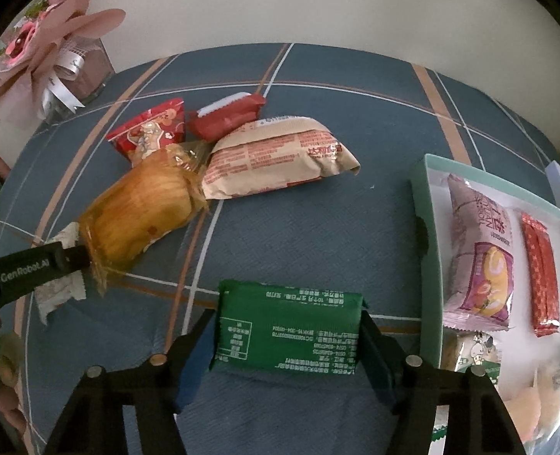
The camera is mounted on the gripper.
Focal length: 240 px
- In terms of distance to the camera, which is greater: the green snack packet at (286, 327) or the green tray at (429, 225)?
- The green tray
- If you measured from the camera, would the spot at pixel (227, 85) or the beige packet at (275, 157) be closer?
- The beige packet at (275, 157)
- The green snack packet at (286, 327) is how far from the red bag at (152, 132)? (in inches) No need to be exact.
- 6 inches
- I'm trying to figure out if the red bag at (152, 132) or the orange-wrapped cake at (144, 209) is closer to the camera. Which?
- The orange-wrapped cake
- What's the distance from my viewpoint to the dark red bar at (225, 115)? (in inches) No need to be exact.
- 6 inches
